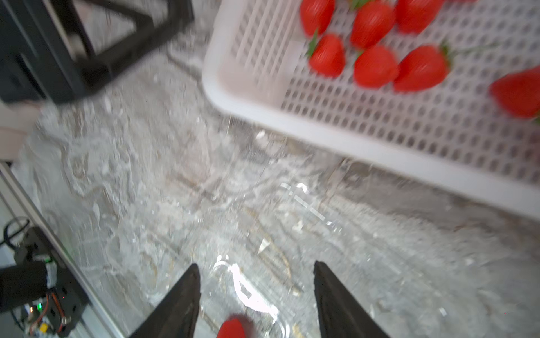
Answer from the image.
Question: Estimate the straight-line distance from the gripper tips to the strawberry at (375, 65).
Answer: Approx. 20.3 cm

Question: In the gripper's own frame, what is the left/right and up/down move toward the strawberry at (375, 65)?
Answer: Right: 11.2 cm, up: 8.8 cm

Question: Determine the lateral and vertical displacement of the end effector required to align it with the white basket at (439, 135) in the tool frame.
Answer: Right: 18.8 cm, up: 2.7 cm

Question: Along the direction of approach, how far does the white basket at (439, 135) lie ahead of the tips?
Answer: Approx. 12.9 cm

